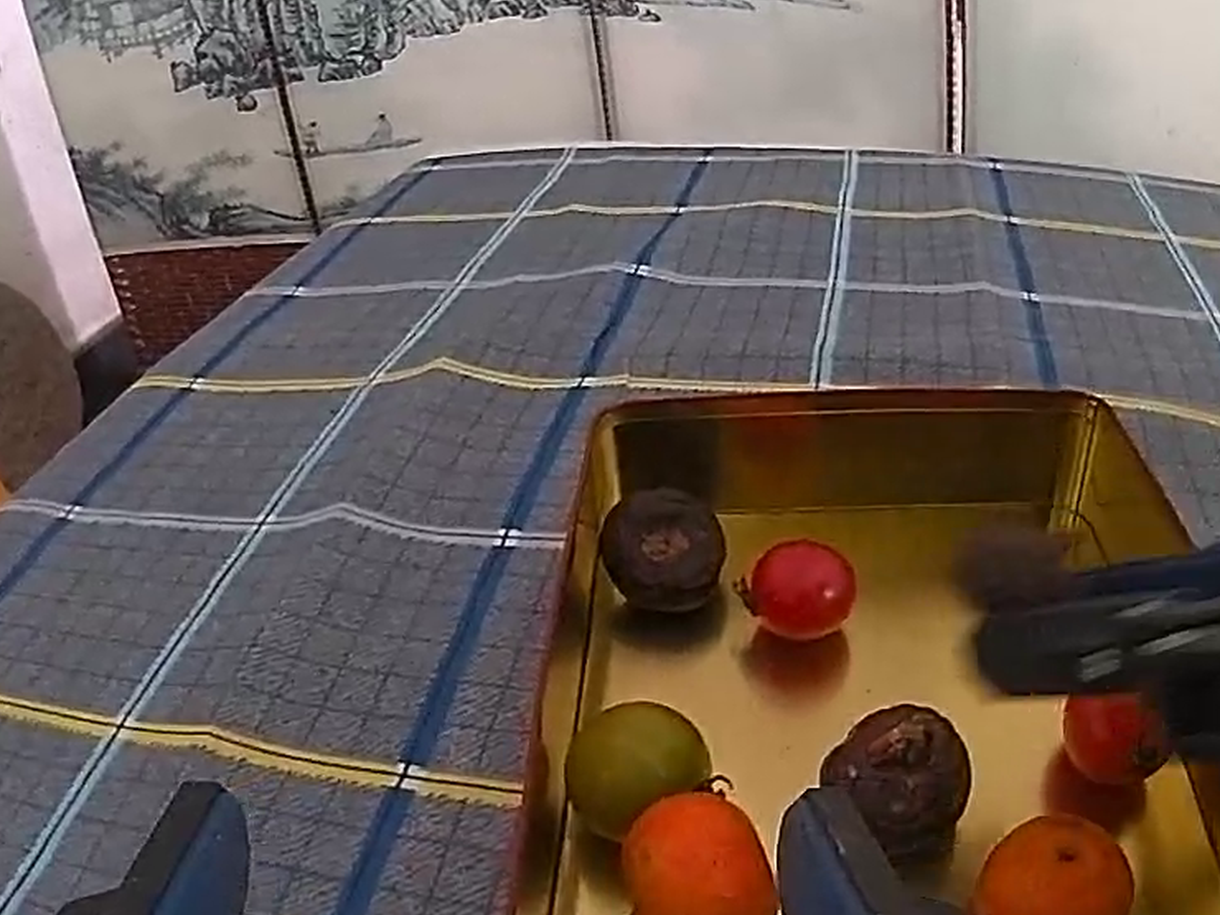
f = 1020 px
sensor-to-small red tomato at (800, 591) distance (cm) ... 28.5
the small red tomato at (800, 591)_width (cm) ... 3.1
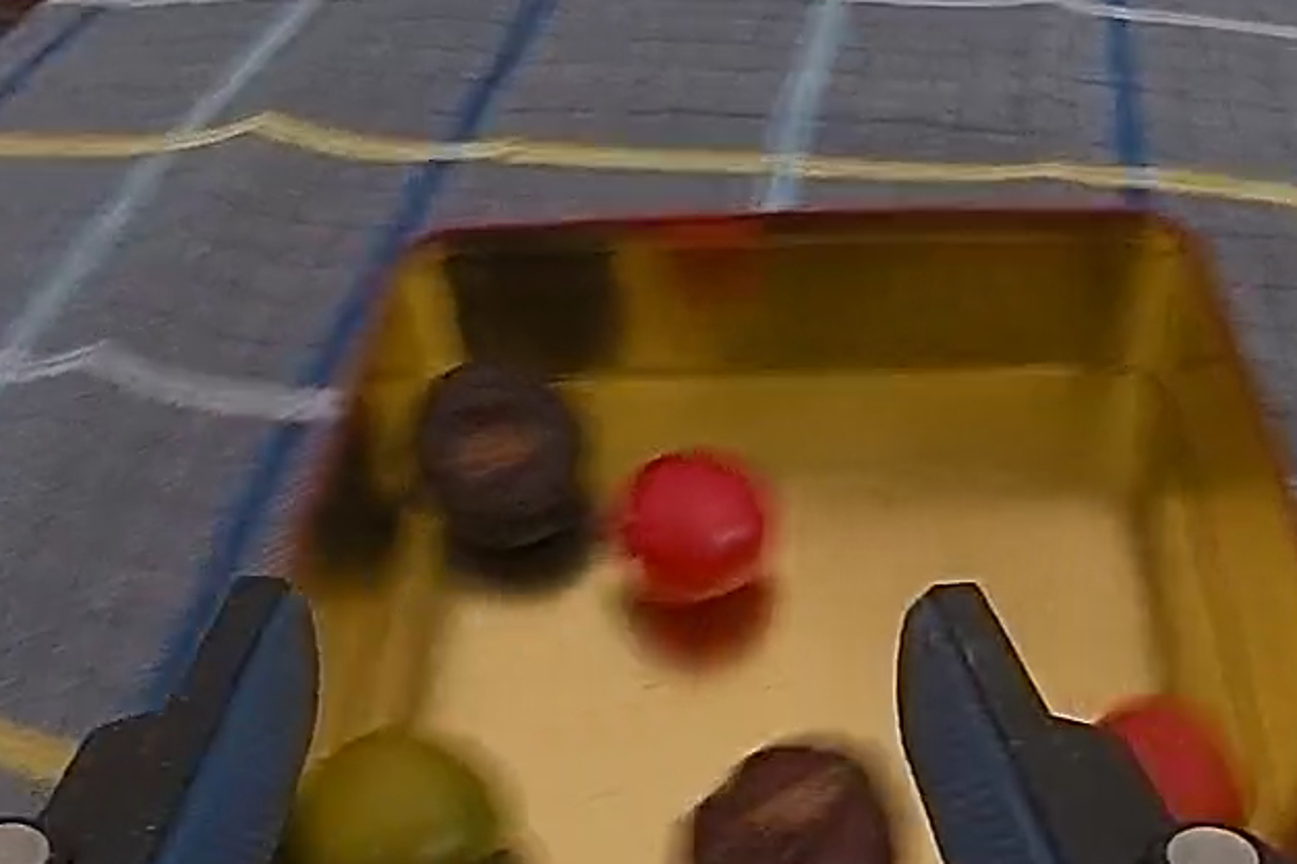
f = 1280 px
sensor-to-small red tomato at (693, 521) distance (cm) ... 24.3
